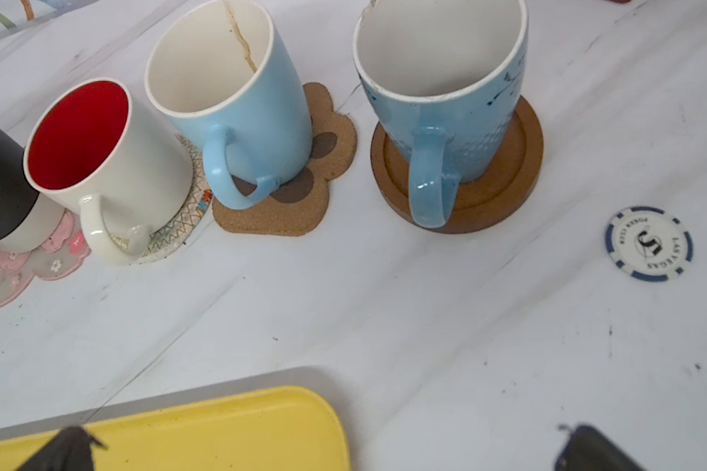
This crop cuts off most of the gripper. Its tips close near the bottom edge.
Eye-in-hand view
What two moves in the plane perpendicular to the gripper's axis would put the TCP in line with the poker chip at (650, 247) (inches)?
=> 7.1 in right, then 2.3 in down
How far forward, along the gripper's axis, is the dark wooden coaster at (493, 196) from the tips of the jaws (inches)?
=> Approx. 7.5 in
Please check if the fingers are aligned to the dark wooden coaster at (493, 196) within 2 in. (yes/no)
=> No
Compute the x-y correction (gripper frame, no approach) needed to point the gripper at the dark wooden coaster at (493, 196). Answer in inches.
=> 4.2 in right, then 2.0 in down
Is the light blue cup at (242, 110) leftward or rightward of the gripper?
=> Left
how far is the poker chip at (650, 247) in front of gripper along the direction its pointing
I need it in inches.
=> Approx. 6.0 in
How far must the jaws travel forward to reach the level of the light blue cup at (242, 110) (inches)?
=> Approx. 7.4 in
